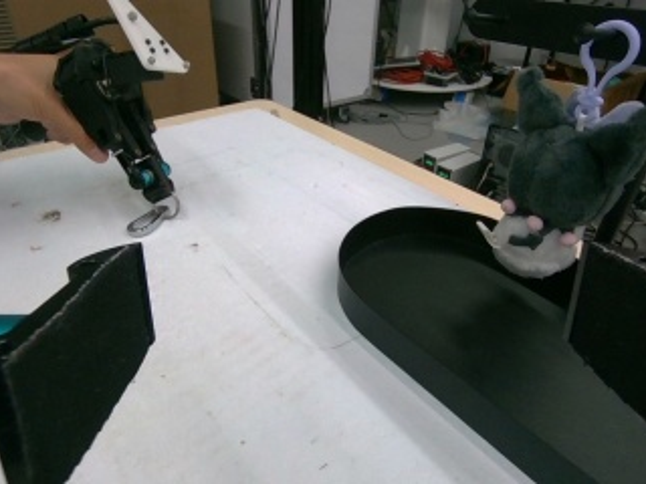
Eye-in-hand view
(1) Distance of the plush toy at pixel (572, 182) relative to the tray at pixel (408, 303)? Give it in millimetres.
Solution: Roughly 134 mm
(2) Let me know the depth of the tray at pixel (408, 303). Give it in millimetres.
Solution: Roughly 324 mm
(3) Is the clip at pixel (152, 220) in excess of 200 mm from the lens? Return a boolean.
Solution: True
(4) How far is the pale hook at pixel (612, 53) from where the picture was taken? Give it in millimetres.
Solution: Roughly 236 mm
